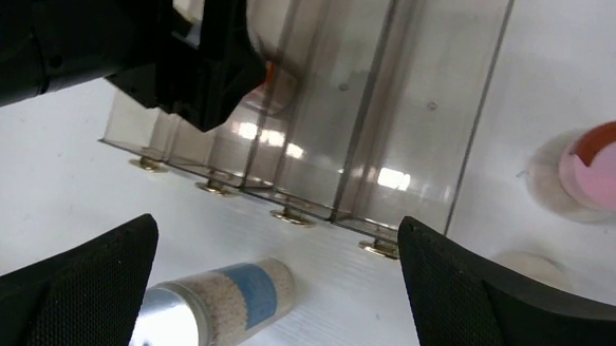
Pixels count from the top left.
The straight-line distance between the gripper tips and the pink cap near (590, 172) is 170 mm.
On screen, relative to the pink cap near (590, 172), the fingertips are lower.
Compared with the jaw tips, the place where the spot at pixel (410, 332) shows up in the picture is lower.
